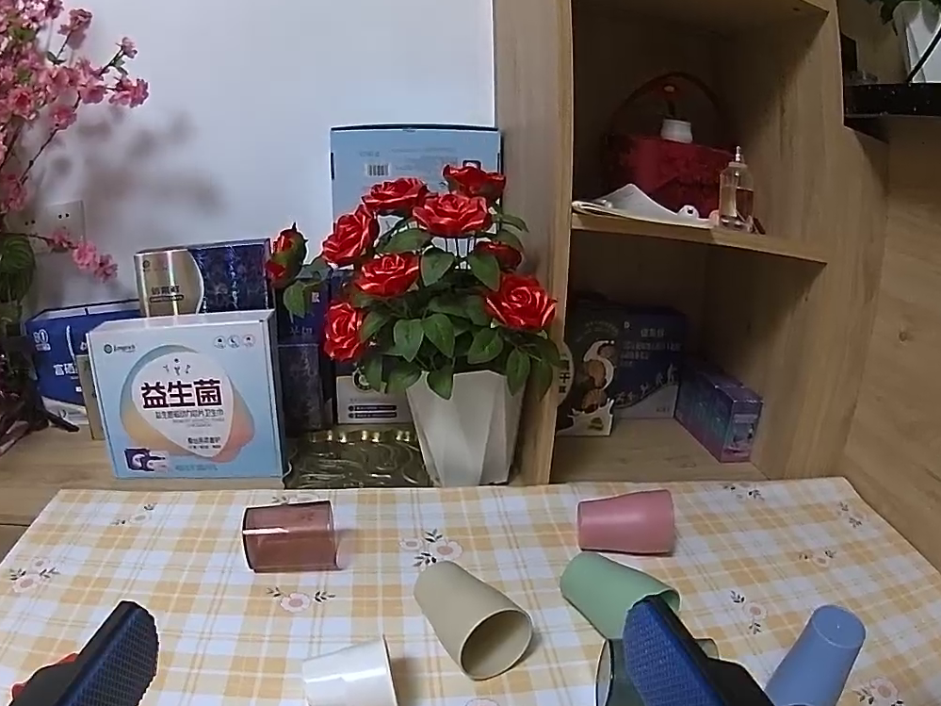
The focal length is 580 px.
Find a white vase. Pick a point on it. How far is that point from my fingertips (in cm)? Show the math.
Where the fingertips would meet: at (385, 587), depth ≈ 13.1 cm
White vase: at (466, 436), depth ≈ 74.0 cm
Ahead = object depth - fingertip depth = 74.0 - 13.1 = 60.9 cm
Right of the fingertips ≈ 10.3 cm
Down from the fingertips ≈ -3.4 cm
Distance = √(ahead² + right² + down²) = √(60.9² + 10.3² + (-3.4)²) = 61.9 cm
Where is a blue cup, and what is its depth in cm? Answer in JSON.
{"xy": [812, 675], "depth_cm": 33.0}
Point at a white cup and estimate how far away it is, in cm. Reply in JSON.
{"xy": [346, 683], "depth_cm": 39.9}
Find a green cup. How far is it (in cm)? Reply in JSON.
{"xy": [597, 585], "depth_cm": 48.9}
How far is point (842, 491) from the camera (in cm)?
70.3
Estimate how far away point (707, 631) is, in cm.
48.5
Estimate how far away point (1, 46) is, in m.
0.70
